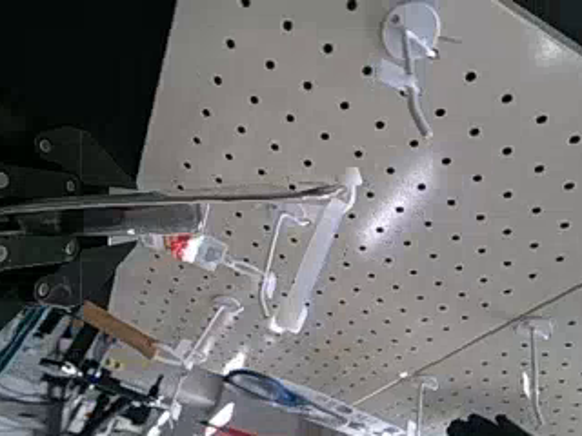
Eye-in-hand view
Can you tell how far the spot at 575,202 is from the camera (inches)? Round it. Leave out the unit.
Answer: 12
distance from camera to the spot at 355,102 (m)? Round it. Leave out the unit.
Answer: 0.27
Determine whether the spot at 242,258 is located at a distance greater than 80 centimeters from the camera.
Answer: No.
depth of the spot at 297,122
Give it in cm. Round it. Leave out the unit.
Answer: 29
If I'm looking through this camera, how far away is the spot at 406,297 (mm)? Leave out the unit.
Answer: 405
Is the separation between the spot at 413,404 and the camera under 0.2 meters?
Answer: No.
